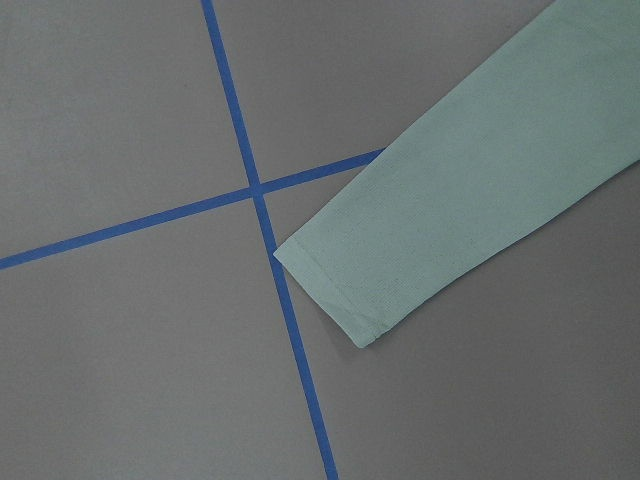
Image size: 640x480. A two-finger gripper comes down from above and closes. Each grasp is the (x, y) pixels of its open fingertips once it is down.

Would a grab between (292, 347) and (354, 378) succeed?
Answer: No

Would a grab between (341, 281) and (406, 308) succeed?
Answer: No

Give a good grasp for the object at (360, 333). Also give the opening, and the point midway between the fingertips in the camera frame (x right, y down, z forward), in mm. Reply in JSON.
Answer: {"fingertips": [[309, 309], [398, 353]], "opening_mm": 89, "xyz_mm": [30, 79, 417]}

